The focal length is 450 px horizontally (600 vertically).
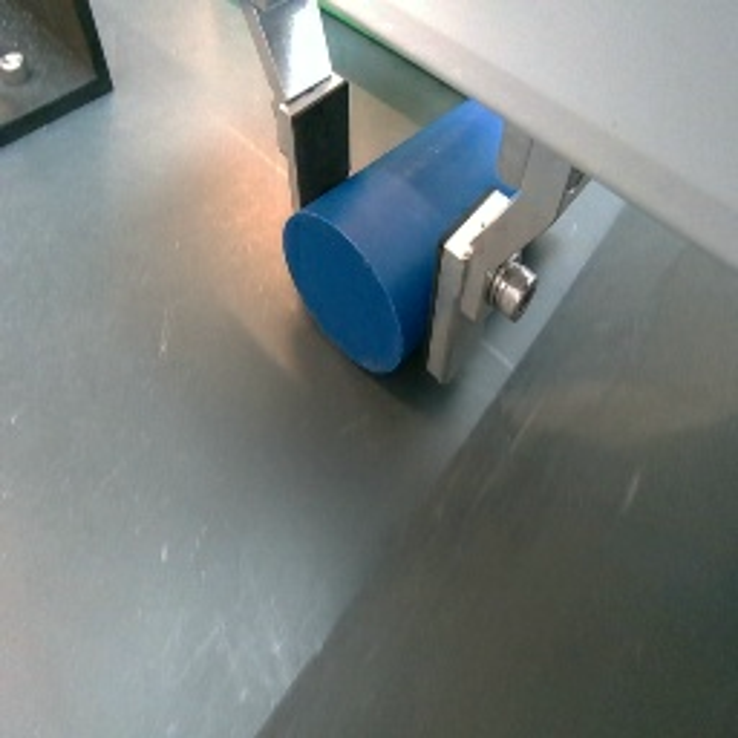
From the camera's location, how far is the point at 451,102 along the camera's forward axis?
0.741ft

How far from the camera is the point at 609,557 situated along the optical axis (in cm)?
7.4

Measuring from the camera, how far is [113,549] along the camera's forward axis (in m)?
0.116

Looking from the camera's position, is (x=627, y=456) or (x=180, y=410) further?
(x=180, y=410)

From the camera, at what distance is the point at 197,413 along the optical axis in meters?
0.136

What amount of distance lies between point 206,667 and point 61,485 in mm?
57

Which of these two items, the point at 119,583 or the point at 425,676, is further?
the point at 119,583

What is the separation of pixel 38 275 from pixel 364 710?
0.155m

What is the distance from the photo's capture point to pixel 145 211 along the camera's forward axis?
176 mm

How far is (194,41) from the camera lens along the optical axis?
23.9 cm

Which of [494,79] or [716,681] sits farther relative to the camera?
[494,79]

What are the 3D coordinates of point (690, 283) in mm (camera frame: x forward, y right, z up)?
(117, 86, 17)

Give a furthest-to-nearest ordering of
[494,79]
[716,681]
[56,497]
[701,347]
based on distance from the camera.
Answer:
[56,497]
[701,347]
[494,79]
[716,681]

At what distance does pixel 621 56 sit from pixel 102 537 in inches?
5.30

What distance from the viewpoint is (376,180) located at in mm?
137

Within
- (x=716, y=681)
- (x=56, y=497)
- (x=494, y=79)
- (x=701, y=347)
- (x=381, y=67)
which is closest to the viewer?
(x=716, y=681)

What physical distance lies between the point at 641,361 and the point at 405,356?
59 millimetres

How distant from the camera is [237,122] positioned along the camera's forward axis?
8.16 inches

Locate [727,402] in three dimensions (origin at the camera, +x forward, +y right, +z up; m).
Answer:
(0.082, 0.068, -0.005)

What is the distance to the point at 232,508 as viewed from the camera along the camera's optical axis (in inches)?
4.84

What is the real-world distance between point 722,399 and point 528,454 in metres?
0.038

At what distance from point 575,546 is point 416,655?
0.033m

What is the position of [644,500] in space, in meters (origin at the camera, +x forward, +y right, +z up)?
(0.078, 0.049, -0.017)
